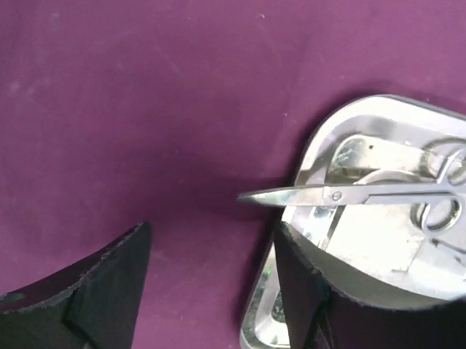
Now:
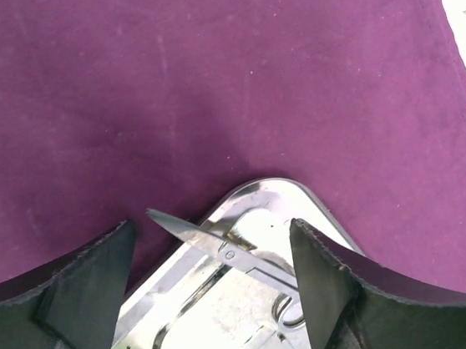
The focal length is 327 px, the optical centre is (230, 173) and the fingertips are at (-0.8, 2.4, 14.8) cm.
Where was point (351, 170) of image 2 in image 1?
[437, 43]
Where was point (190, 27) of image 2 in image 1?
[176, 15]
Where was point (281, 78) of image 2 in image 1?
[297, 0]
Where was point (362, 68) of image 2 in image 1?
out of view
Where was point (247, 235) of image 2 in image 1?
[350, 163]
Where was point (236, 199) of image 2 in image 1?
[318, 142]
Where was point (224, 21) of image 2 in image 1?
out of view
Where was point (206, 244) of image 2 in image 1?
[308, 198]
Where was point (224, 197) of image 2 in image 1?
[304, 148]
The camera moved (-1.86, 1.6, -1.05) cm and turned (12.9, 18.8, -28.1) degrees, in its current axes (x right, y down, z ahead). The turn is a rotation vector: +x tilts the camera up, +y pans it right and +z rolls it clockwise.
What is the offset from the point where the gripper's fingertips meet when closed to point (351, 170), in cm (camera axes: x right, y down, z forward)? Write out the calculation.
In image 1: (437, 43)
Lens distortion: small
Without the rotation = (437, 43) rotated by (-12.9, -18.8, 28.1) degrees = (321, 201)
Parallax in y = 201 - 170 = 31 px
Pixels from centre = 201 - 173 = 28 px
Depth = (focal length × move down - pixels from centre × move ahead) / parallax = (327 × 1.6 - 28 × (-1.05)) / 31 = (523.2 - (-29.4)) / 31 = 552.6 / 31 = 17.8 cm
Right of the camera = (x - centre x) × depth / focal length = (351 - 230) × 17.8 / 327 = 6.6 cm
Down from the camera = (y - centre y) × depth / focal length = (170 - 173) × 17.8 / 327 = -0.2 cm
From the fingertips = (right, down, depth) - fingertips = (6.6, -0.2, 17.8) - (-0.8, 2.4, 14.8) = (7.4, -2.6, 3.0) cm
Between the fingers? no
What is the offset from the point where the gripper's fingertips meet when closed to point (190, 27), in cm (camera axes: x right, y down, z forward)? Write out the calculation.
In image 1: (176, 15)
Lens distortion: small
Without the rotation = (176, 15) rotated by (-12.9, -18.8, 28.1) degrees = (136, 56)
Parallax in x = 136 - 190 = -54 px
Pixels from centre = 136 - 230 = -94 px
Depth = (focal length × move right - pixels from centre × move ahead) / parallax = (327 × (-1.86) - (-94) × (-1.05)) / (-54) = (-608.22 - 98.7) / (-54) = -706.92 / (-54) = 13.1 cm
Right of the camera = (x - centre x) × depth / focal length = (190 - 230) × 13.1 / 327 = -1.6 cm
Down from the camera = (y - centre y) × depth / focal length = (27 - 173) × 13.1 / 327 = -5.8 cm
From the fingertips = (right, down, depth) - fingertips = (-1.6, -5.8, 13.1) - (-0.8, 2.4, 14.8) = (-0.8, -8.2, -1.7) cm
Between the fingers? no
